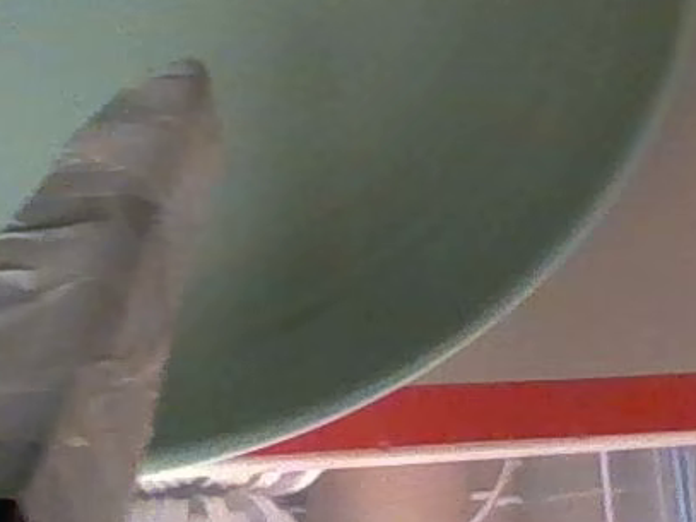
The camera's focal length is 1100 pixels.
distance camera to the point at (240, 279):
0.171 m.
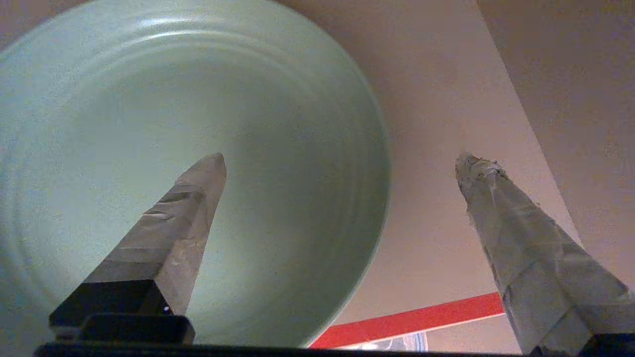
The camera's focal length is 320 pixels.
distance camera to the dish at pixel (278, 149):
0.166 m.
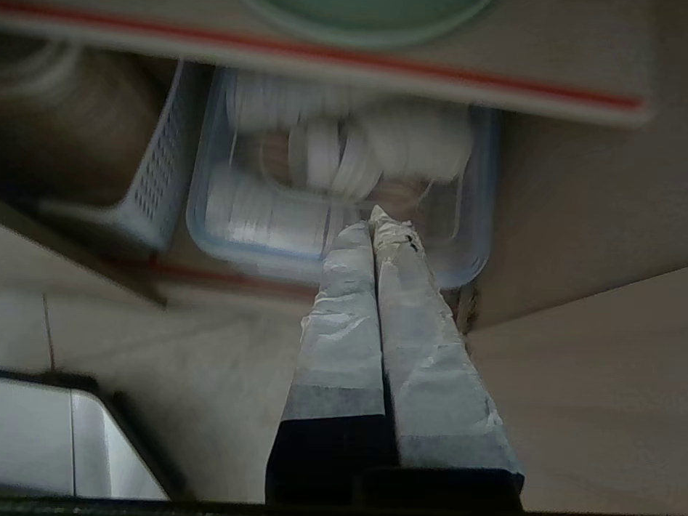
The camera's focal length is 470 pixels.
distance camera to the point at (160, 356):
0.701 m.
